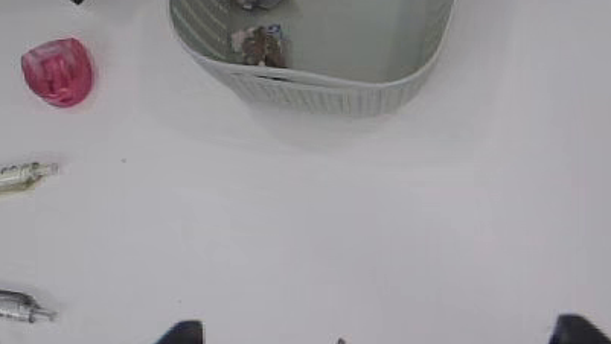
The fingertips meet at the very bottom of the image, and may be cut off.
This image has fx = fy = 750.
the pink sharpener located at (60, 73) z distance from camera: 18.3 inches
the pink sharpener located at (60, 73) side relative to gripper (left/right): left
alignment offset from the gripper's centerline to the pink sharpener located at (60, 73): 7.3 inches left; 2.3 inches down
